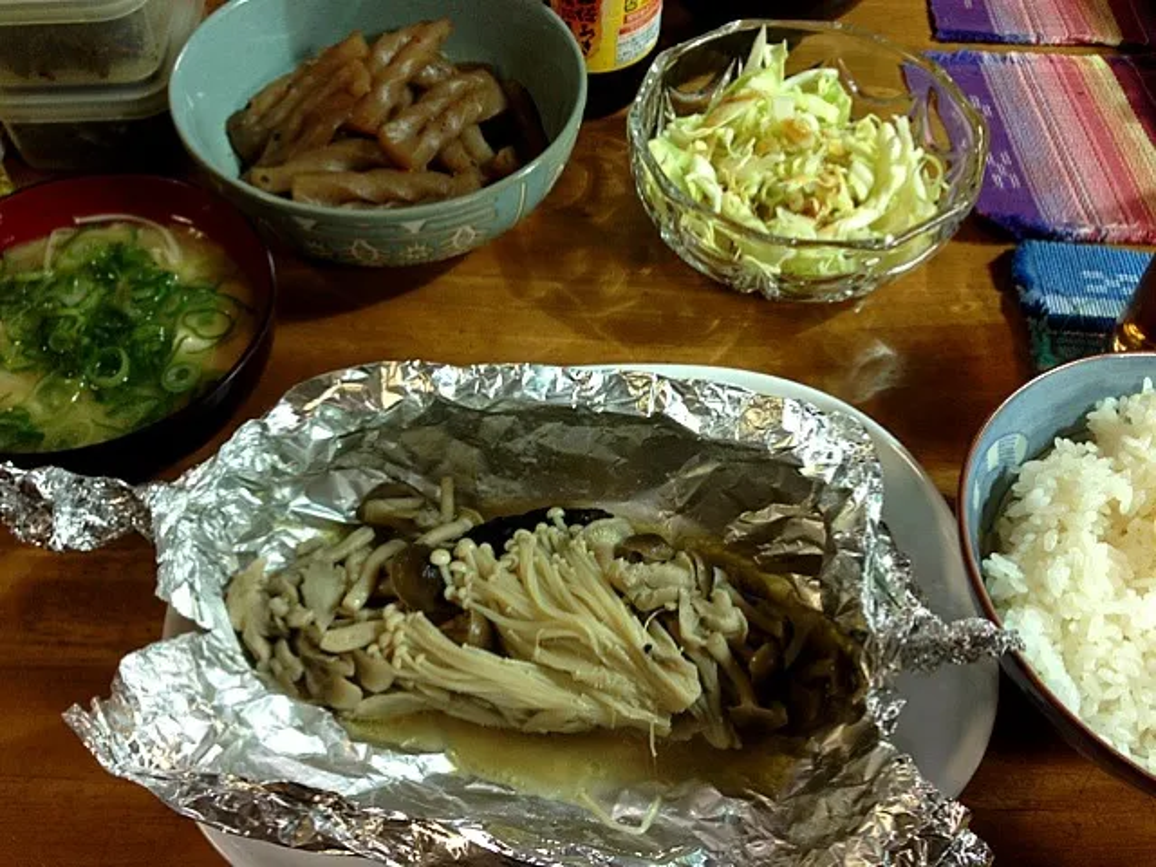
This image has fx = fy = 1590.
> Next: overall length of the shimeji mushroom cluster. In cm, please. Number only.
20.5
> What's the actual width across the shredded cabbage salad? In cm, please. Number only.
11.1
> How long does the bowl rim at pixel (815, 242) measure from end to end? In cm, please. Number only.
13.6
> Tell me which of the shimeji mushroom cluster and the shredded cabbage salad sits nearer to the lens.
shimeji mushroom cluster
